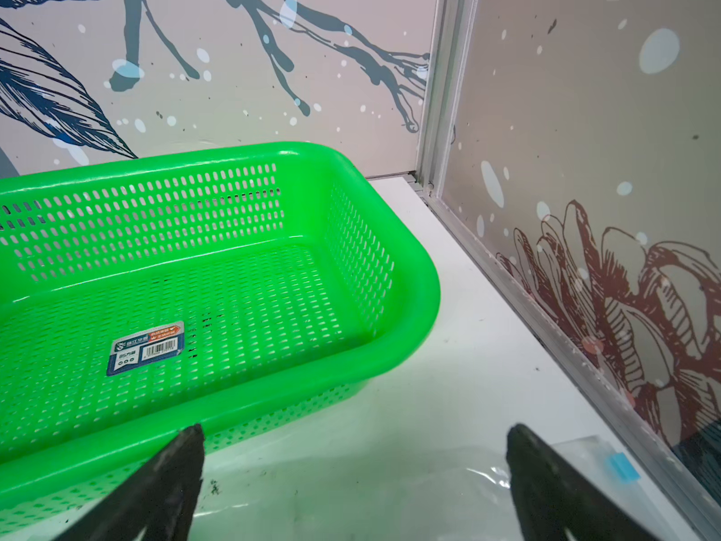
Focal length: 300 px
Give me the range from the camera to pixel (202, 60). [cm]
36.8 centimeters
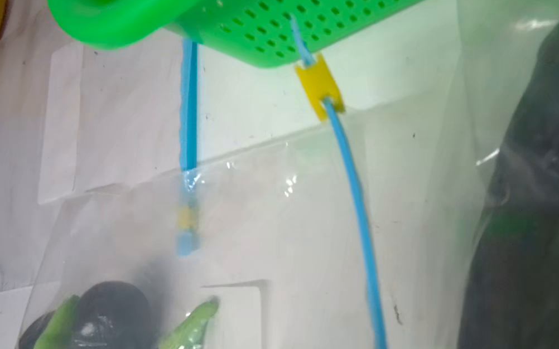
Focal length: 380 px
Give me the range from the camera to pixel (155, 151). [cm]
28.7 centimeters
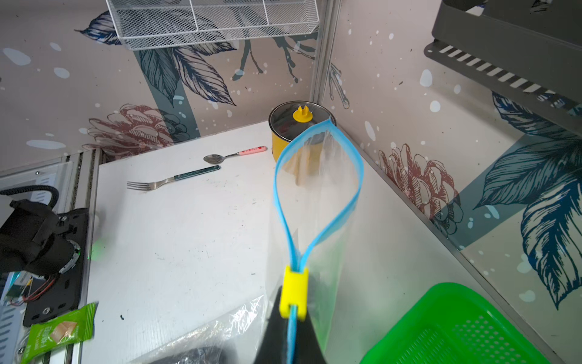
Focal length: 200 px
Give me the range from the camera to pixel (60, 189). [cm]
50.1 centimeters
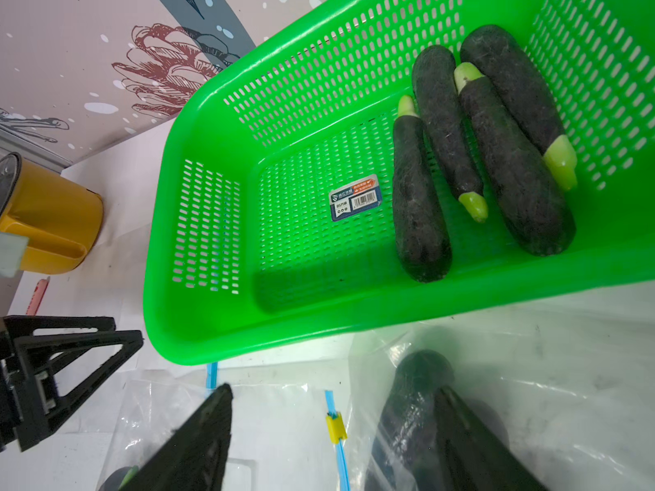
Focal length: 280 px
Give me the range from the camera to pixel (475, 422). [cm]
7.5 centimeters
